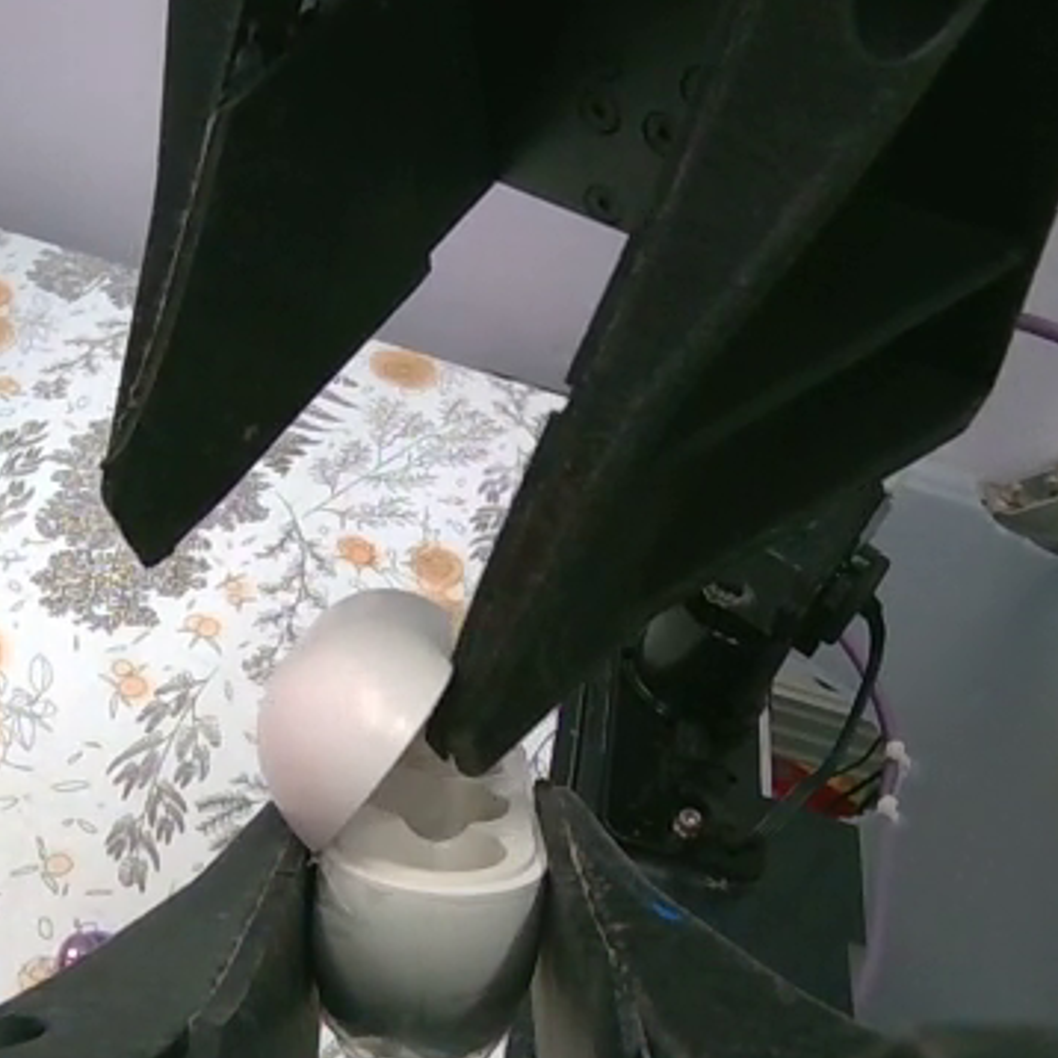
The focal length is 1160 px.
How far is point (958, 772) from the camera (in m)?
0.55
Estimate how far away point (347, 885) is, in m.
0.10
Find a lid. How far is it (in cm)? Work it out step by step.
Pixel: (356, 690)
Endpoints: (270, 797), (428, 602)
Span in pixels = sqrt((428 - 270)**2 + (797 - 602)**2) = 251 px
Physical span ~ 2.7 cm
Distance from the camera = focal length * physical span / span in pixels = 1160 * 2.7 / 251 = 12.5 cm
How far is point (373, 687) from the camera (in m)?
0.11
